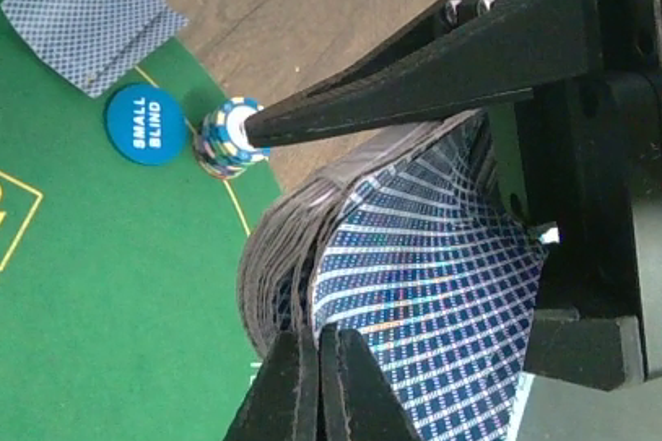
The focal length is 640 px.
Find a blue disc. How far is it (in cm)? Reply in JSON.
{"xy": [143, 114], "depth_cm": 36.9}
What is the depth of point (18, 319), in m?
0.298
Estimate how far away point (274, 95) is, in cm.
44.4
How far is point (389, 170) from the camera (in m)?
0.120
